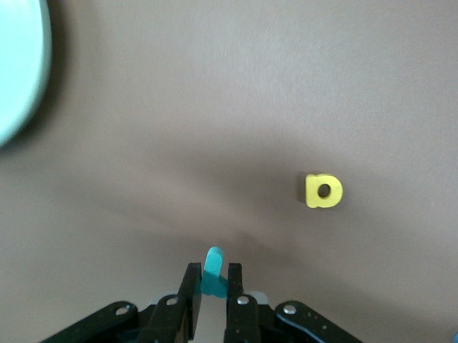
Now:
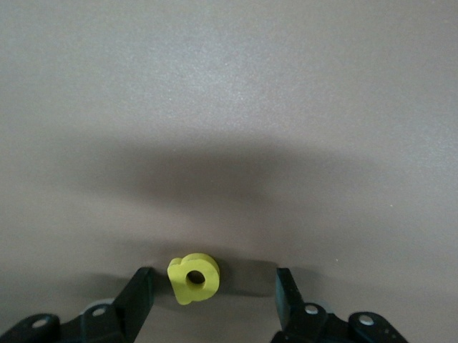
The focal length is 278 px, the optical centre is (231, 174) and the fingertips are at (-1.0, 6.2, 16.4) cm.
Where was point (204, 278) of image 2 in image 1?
[331, 192]
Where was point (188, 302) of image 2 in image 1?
[315, 207]
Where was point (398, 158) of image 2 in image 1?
out of view
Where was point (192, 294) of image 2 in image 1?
[319, 202]
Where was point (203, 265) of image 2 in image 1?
[332, 181]
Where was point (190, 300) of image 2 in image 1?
[316, 205]
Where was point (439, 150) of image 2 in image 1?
out of view
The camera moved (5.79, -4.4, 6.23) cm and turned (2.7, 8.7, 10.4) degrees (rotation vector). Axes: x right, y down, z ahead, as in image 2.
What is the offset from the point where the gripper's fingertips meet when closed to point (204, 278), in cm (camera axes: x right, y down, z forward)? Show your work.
In image 1: (331, 192)
Lens distortion: small
With the camera's turn undone = (331, 192) rotated by (-2.7, -8.7, -10.4) degrees = (289, 190)
Disparity in y = 190 - 278 = -88 px
Pixels from centre = 190 - 174 = 16 px
Depth = (focal length · move down - pixels from centre · move ahead) / disparity = (278 · (-4.4) - 16 · 6.23) / (-88) = (-1223.2 - 99.68) / (-88) = -1322.88 / (-88) = 15.0 cm
Right of the camera = (x - centre x) · depth / focal length = (204 - 231) · 15.0 / 278 = -1.5 cm
Down from the camera = (y - centre y) · depth / focal length = (278 - 174) · 15.0 / 278 = 5.6 cm
From the fingertips = (right, down, depth) - fingertips = (-1.5, 5.6, 15.0) - (-1.0, 6.2, 16.4) = (-0.5, -0.6, -1.4) cm
Between the fingers? yes
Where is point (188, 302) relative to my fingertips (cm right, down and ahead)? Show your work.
In image 1: (315, 207)
Lens distortion: small
With the camera's turn undone = (315, 207) rotated by (-2.7, -8.7, -10.4) degrees = (277, 207)
Disparity in y = 207 - 302 = -95 px
Pixels from centre = 207 - 174 = 33 px
Depth = (focal length · move down - pixels from centre · move ahead) / disparity = (278 · (-4.4) - 33 · 6.23) / (-95) = (-1223.2 - 205.59) / (-95) = -1428.79 / (-95) = 15.0 cm
Right of the camera = (x - centre x) · depth / focal length = (188 - 231) · 15.0 / 278 = -2.3 cm
Down from the camera = (y - centre y) · depth / focal length = (302 - 174) · 15.0 / 278 = 6.9 cm
From the fingertips = (right, down, depth) - fingertips = (-2.3, 6.9, 15.0) - (-1.0, 6.2, 16.4) = (-1.3, 0.7, -1.4) cm
Between the fingers? yes
